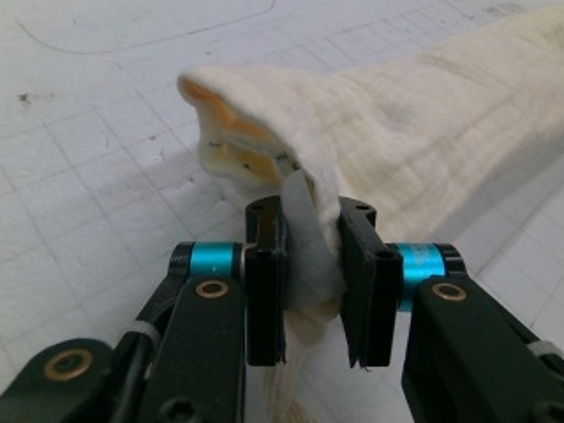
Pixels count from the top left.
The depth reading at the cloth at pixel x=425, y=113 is 16 cm.
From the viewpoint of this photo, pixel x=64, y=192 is 13 cm away.
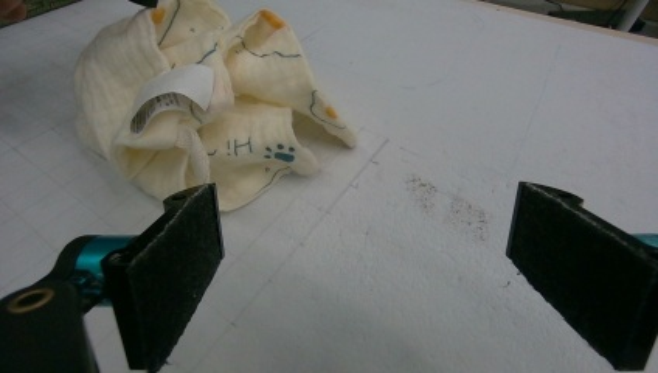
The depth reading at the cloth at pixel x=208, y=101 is 16 cm.
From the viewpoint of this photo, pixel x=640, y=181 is 20 cm away.
